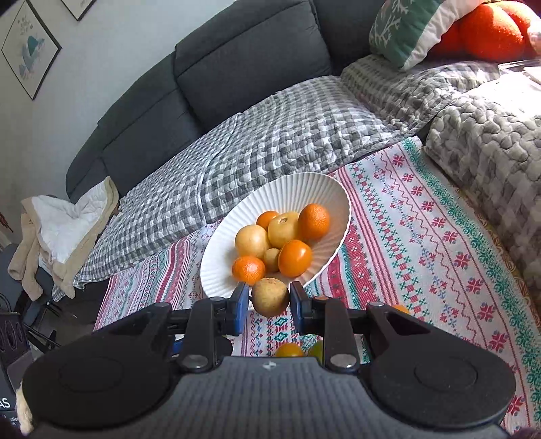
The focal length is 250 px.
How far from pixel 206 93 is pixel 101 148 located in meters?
0.687

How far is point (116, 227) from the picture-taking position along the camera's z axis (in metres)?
0.753

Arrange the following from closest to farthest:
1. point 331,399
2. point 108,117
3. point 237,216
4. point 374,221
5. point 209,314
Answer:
1. point 331,399
2. point 209,314
3. point 374,221
4. point 237,216
5. point 108,117

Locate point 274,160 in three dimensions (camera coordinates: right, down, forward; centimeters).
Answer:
(0.9, -11.6, 41.5)

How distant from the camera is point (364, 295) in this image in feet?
0.719

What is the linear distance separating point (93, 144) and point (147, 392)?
1.486 meters

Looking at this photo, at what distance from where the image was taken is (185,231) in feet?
1.617

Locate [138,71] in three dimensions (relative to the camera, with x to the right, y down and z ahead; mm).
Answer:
(-650, -791, 954)

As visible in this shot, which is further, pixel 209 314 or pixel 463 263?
pixel 463 263

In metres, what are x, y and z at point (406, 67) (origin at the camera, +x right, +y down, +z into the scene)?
(0.234, -0.276, 0.315)

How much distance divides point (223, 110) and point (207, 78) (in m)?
0.143

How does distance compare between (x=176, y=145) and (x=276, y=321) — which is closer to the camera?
(x=276, y=321)

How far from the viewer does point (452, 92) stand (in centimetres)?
24.9

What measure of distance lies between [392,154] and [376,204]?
7.5cm

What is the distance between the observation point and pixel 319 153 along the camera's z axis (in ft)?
1.220

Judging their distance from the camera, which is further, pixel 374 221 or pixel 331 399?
pixel 374 221

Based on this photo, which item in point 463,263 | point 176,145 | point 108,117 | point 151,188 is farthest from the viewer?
point 108,117

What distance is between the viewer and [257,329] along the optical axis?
0.266 meters

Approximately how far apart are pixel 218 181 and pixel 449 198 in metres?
0.393

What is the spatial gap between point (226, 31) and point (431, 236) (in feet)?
2.960

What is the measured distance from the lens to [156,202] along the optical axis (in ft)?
1.916

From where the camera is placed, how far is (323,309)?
0.321 feet

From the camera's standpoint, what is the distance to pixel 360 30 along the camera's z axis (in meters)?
0.560
